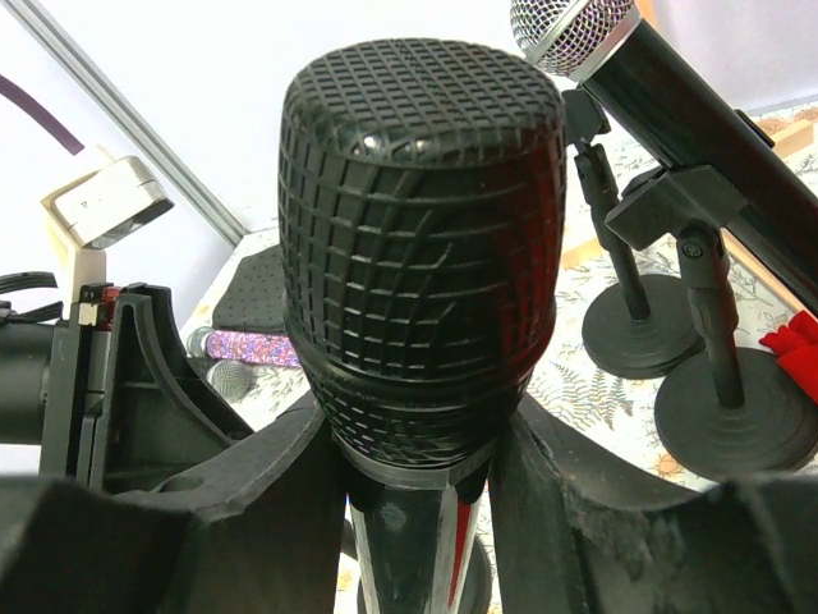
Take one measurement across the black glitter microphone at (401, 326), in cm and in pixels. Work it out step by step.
Physical size: about 4.4 cm
Opposite edges: (286, 326), (552, 326)
Size in pixels = 552 - 286 = 266 px
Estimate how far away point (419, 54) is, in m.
0.08
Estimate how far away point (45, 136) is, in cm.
81.3
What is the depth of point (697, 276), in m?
0.31
